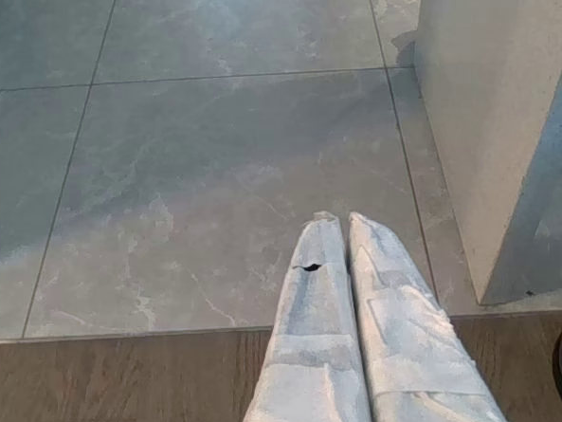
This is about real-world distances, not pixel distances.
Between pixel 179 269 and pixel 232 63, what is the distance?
58.0cm

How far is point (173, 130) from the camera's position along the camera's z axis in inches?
48.58

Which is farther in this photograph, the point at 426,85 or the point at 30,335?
the point at 426,85

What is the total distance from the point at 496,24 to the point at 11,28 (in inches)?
47.46

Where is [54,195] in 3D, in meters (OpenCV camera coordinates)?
(-0.409, -0.025, 1.119)

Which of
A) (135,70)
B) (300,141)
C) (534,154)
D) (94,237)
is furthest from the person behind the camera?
(135,70)

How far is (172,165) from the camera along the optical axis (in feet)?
3.801

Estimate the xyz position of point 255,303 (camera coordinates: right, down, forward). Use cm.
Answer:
(-3.9, 14.3, 92.9)

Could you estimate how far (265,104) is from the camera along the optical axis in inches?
50.01

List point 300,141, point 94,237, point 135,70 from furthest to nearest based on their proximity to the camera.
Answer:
point 135,70 → point 300,141 → point 94,237

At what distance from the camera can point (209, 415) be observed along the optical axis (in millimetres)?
801

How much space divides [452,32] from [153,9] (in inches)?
33.24

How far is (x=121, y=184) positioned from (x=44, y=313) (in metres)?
0.294

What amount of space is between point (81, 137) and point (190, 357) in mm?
568

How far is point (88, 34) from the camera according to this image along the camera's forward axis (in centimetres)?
149.7

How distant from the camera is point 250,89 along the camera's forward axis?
1.309 meters

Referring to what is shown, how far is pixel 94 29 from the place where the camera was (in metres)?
1.510

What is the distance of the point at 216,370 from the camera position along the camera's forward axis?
0.851 m

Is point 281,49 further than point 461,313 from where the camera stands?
Yes

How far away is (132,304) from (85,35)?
2.701 ft

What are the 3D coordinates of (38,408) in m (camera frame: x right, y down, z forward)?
(-0.332, 0.270, 0.819)

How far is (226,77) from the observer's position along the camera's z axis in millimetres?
1346
